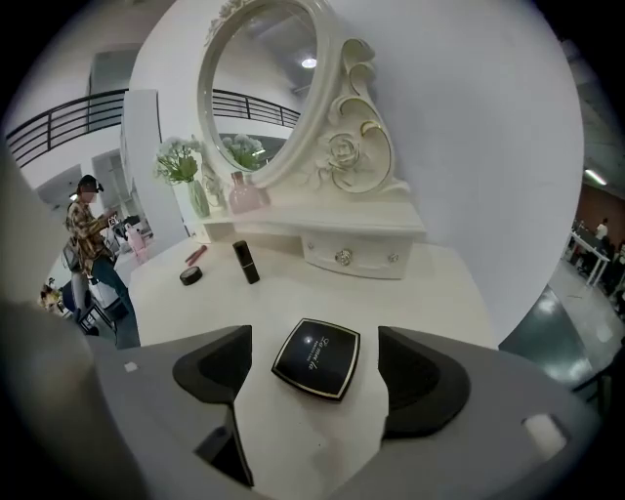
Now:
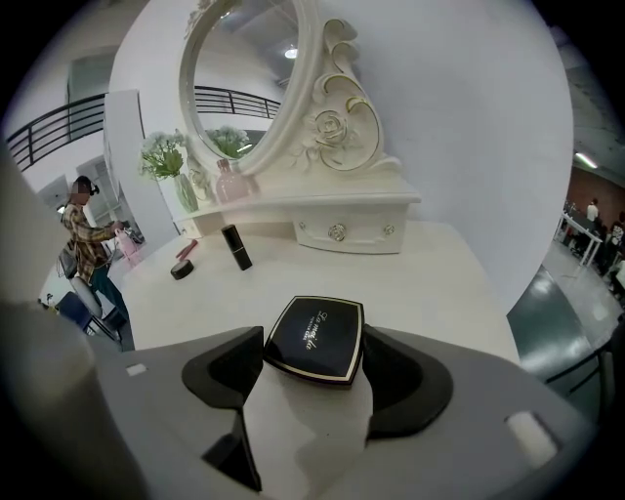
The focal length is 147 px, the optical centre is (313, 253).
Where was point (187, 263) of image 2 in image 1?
[197, 270]
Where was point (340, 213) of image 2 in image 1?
[348, 239]
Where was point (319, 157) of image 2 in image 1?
[331, 178]
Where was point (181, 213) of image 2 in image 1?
[192, 217]
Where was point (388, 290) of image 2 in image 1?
[387, 316]
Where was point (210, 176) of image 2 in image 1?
[223, 184]
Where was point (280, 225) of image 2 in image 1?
[289, 238]
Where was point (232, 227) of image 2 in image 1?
[244, 243]
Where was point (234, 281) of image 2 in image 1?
[242, 293]
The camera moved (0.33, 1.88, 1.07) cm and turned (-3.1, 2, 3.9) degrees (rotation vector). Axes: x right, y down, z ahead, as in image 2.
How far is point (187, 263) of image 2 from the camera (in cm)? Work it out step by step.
In image 1: (197, 270)
Lens distortion: too large to triangulate
Depth: about 25.0 cm
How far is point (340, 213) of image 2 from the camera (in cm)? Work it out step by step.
In image 1: (348, 239)
Lens distortion: small
Corrected for the turn = (348, 239) rotated by (3.1, -2, -3.9) degrees = (342, 229)
Parallax in y = 229 - 213 = 16 px
Pixels from centre = 229 - 253 = -24 px
Depth = (focal length * move down - pixels from centre * move ahead) / parallax = (147 * 1.88 - (-24) * 1.07) / 16 = (276.36 - (-25.68)) / 16 = 302.04 / 16 = 18.9 cm
